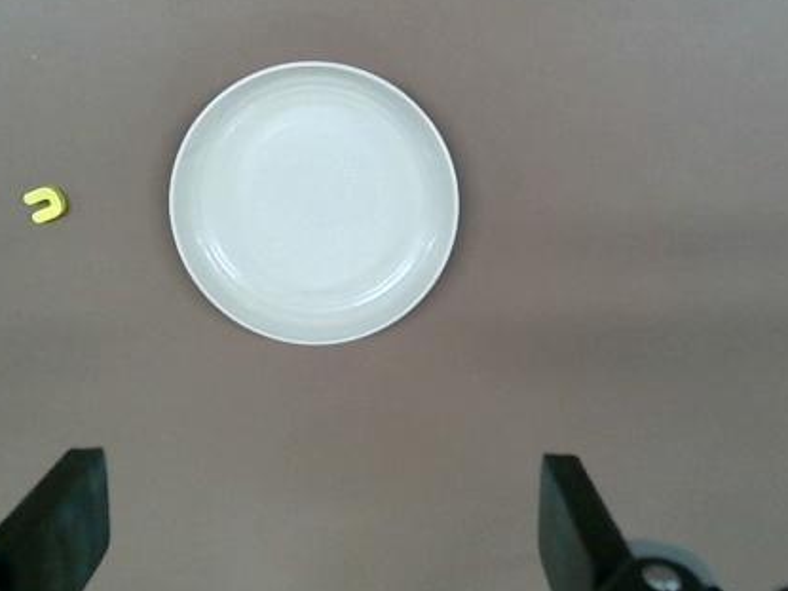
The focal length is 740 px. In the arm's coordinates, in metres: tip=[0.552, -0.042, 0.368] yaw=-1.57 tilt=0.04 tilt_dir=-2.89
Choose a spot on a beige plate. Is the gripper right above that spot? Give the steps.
Beige plate: at (314, 202)
Going straight down, the gripper lands at: (353, 206)
Gap right in the image ≈ -0.028 m
Gap up in the image ≈ 0.002 m
Image right, in the arm's axes = (cos(yaw), sin(yaw)) = (cos(-1.57), sin(-1.57)) = (0.001, -1.000)
Image up, in the arm's axes = (-sin(yaw), cos(yaw)) = (1.000, 0.001)
Move = gap right × image right + gap up × image up = -0.028 × (0.001, -1.000) + 0.002 × (1.000, 0.001) = (0.002, 0.028) m
Goal = tip + move = (0.552, -0.042) + (0.002, 0.028) = (0.554, -0.014) m
Distance to move = √(0.002² + 0.028²) = 0.028 m
Lined up (within 0.02 m)? 0.028 ≥ 0.02, so no
